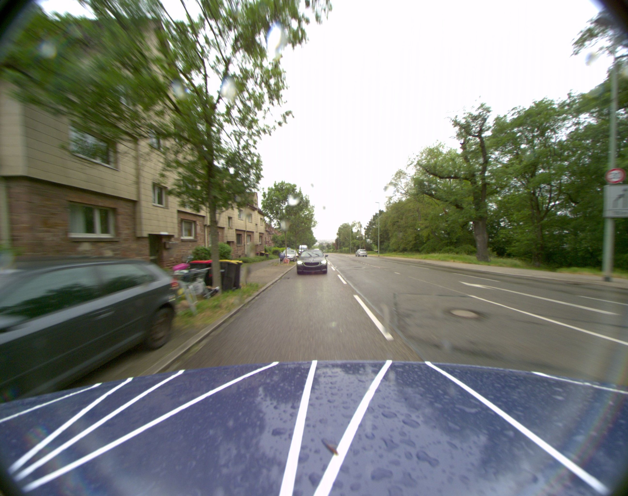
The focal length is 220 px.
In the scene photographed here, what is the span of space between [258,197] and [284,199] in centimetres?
1349

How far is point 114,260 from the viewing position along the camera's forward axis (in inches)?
344

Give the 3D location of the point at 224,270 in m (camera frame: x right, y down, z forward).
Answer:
(-2.86, 0.62, 6.95)

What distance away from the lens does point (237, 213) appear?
22.6ft

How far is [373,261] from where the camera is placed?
2317 centimetres

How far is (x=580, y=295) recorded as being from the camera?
6.95 meters

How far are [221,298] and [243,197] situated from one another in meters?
3.06

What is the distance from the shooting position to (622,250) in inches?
878

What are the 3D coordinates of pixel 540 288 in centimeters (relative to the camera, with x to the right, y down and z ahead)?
(839, 141, 821)

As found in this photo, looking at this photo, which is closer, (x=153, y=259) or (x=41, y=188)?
(x=41, y=188)

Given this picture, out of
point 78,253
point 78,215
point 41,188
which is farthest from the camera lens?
point 78,215

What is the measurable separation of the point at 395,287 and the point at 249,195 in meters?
6.24

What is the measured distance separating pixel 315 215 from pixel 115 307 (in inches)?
1168

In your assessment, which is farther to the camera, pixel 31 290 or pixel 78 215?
pixel 78 215

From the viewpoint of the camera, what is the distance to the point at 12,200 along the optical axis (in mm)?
5996

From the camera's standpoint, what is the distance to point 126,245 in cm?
934

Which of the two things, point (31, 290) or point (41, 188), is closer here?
point (31, 290)

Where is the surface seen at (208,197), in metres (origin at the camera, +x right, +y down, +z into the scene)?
(-3.04, -1.49, 6.29)

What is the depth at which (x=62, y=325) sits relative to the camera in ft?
7.14

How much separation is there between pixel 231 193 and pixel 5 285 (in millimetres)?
4421

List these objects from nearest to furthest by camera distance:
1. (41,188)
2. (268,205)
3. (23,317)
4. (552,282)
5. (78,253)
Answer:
(23,317)
(41,188)
(78,253)
(552,282)
(268,205)

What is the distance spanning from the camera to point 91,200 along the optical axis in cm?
787

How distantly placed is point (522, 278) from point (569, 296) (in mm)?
4937
